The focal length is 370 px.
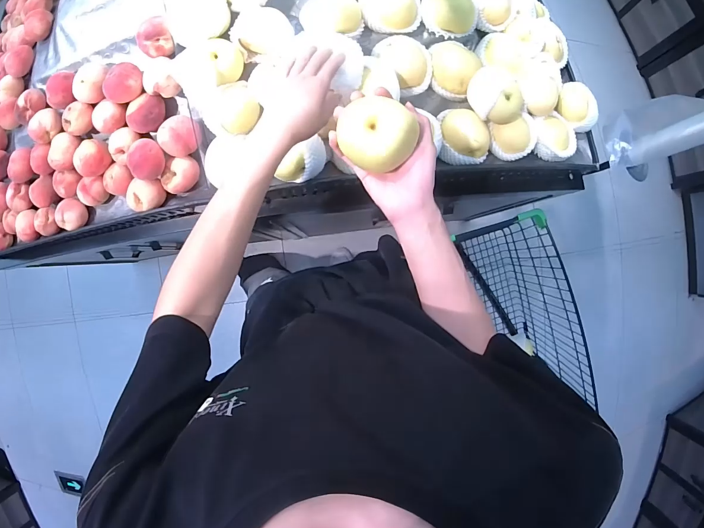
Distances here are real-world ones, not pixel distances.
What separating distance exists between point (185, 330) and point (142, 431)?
0.395ft

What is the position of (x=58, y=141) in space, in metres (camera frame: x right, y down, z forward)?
(-0.559, -0.252, 0.512)

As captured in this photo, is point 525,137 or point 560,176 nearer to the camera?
point 525,137

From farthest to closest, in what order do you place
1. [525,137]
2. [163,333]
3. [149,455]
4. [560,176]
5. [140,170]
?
[560,176]
[525,137]
[140,170]
[163,333]
[149,455]

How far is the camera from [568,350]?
3.119ft

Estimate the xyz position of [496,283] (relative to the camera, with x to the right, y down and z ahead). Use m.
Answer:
(0.502, 0.063, 1.195)

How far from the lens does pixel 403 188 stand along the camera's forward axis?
0.41 m

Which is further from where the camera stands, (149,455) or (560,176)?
(560,176)

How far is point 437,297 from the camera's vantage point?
1.437 feet

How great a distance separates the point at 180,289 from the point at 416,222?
0.28m

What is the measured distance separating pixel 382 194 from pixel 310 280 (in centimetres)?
21.2

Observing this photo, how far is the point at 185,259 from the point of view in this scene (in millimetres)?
379

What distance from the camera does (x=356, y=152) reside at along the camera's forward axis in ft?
1.22

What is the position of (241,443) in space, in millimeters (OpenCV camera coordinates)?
(-73, 125, 222)

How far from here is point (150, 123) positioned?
1.754 ft

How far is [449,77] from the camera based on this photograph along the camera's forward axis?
0.56 metres

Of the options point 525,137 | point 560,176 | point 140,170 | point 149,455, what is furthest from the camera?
point 560,176

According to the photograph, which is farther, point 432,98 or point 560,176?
point 560,176

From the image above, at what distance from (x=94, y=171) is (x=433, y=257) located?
612 millimetres

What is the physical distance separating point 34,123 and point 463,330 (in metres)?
0.84

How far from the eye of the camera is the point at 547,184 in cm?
79.9

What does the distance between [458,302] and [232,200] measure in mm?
295

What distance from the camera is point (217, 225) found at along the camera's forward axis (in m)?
0.38
